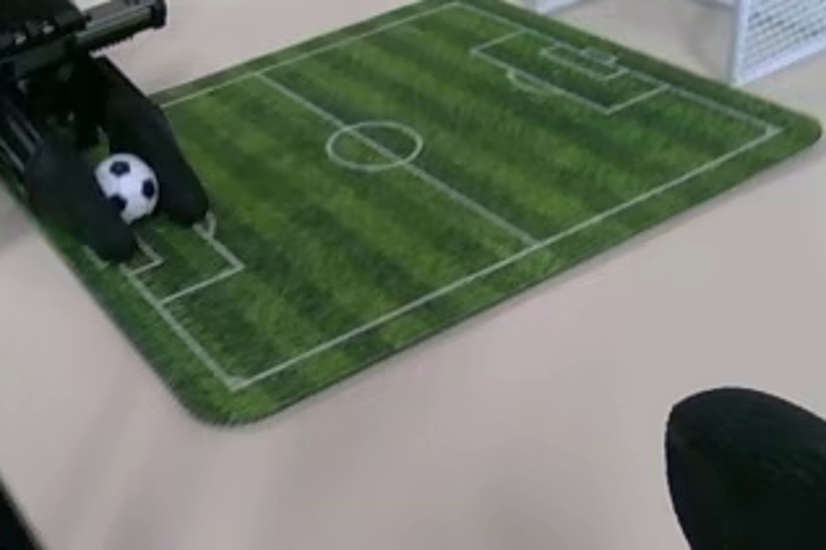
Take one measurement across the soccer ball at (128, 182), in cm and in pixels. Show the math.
Physical span: about 2.3 cm
Edges: (109, 156), (151, 213)
Span in the image = sqrt((151 - 109)^2 + (213 - 156)^2) = 71 px
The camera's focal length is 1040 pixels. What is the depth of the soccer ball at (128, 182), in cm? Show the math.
Distance from the camera = focal length * physical span / span in the image = 1040 * 2.3 / 71 = 33.7 cm
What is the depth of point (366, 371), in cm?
27.2
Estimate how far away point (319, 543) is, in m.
0.228
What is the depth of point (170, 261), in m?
0.324
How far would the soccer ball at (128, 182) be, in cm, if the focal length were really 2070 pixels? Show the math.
Distance from the camera = focal length * physical span / span in the image = 2070 * 2.3 / 71 = 67.1 cm
